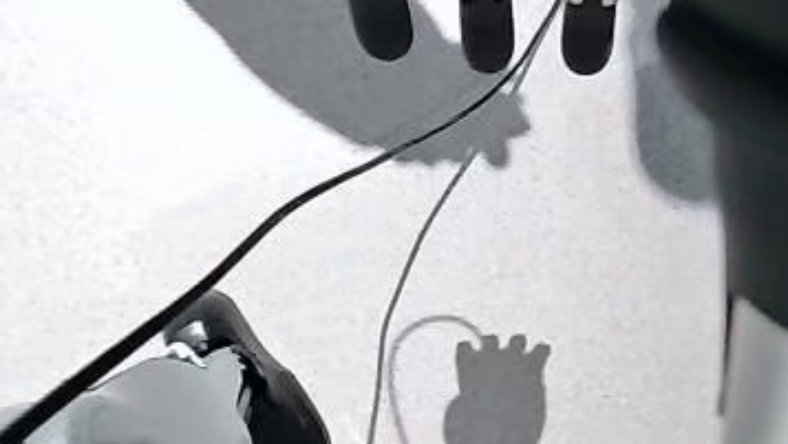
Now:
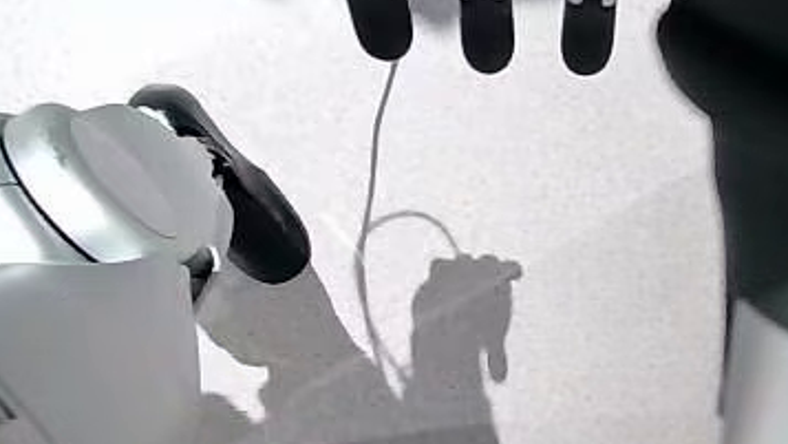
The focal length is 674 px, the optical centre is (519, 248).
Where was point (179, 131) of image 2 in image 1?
[211, 346]
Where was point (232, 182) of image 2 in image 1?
[259, 392]
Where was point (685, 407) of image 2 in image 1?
out of view
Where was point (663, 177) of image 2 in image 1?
[707, 380]
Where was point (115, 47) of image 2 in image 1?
[164, 255]
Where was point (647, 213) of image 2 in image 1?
[691, 417]
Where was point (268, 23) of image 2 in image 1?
[312, 230]
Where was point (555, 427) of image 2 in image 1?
out of view
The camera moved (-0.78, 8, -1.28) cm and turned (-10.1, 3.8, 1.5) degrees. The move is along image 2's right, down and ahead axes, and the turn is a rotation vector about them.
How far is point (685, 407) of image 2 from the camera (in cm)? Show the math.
In image 1: out of view, so can't triangulate
Estimated depth ≈ 76.5 cm
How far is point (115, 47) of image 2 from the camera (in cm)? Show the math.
In image 1: (164, 255)
Lens distortion: too large to triangulate
Estimated depth ≈ 57.5 cm
